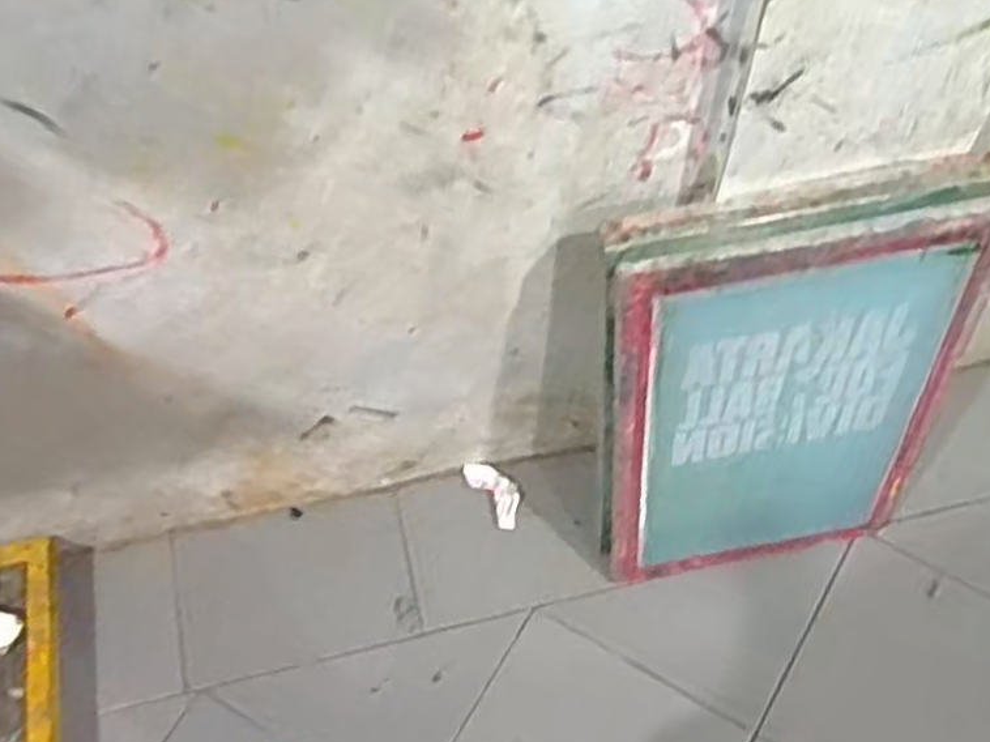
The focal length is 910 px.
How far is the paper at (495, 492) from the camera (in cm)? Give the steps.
Endpoints: (467, 463), (514, 529)
True size ≈ 14.5 cm
Apparent size = √((514 - 467)² + (529 - 463)²) = 81 px
Depth = focal length × true size / apparent size = 910 × 14.5 / 81 = 162.9 cm
